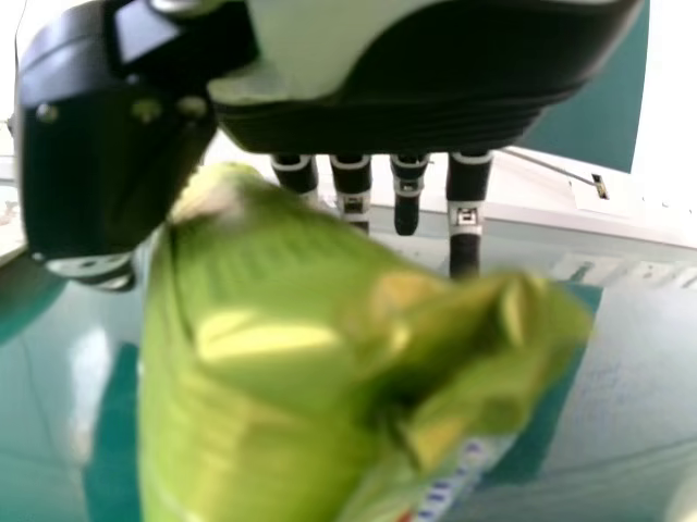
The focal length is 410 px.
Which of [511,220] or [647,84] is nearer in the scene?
[511,220]

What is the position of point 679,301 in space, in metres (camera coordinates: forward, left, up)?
(0.373, -0.335, -0.044)

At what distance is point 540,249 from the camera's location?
42.9 centimetres

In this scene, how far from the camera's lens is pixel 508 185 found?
0.497 m

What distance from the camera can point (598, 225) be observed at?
516mm

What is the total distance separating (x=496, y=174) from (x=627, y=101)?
1.044 ft

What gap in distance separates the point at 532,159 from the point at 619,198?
0.157m

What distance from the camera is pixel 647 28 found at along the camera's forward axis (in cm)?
54.3

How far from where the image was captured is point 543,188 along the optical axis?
510 millimetres

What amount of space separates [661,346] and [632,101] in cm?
48.3

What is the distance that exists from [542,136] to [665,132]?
0.911 feet

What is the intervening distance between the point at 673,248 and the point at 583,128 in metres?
0.234

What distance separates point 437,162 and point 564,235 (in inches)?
7.31

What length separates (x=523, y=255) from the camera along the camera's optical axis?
0.402 meters

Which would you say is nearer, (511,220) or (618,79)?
(511,220)

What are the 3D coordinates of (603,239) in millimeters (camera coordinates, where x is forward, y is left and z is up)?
(501, -312, 29)

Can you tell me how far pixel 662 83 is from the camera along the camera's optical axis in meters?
0.576

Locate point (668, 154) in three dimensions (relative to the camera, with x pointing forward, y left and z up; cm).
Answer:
(61.5, -53.6, 19.3)

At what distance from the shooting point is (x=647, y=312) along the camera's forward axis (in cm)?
34.2

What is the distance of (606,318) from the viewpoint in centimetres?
31.9
